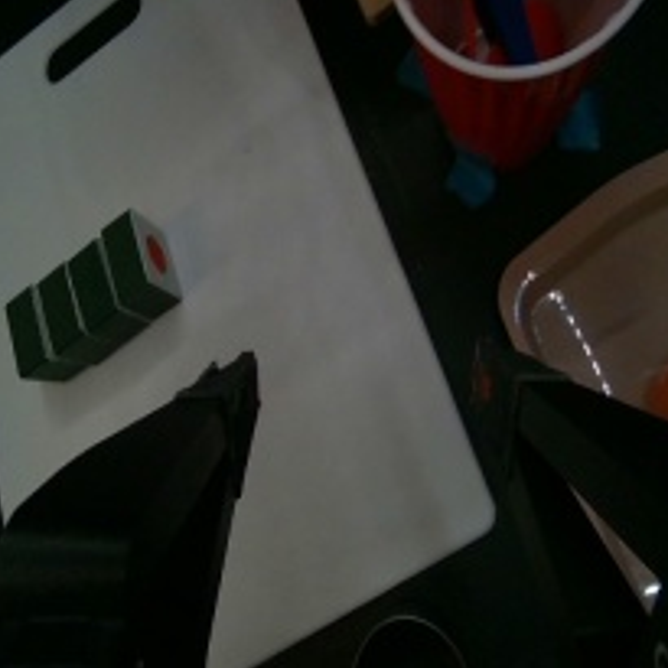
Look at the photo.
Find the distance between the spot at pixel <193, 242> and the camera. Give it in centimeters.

32.6

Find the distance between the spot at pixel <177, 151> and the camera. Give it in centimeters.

33.8

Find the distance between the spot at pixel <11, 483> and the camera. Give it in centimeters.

33.2

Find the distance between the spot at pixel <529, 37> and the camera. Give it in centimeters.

24.2

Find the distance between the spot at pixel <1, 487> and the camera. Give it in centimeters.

33.4

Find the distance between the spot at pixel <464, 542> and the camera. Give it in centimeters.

26.7

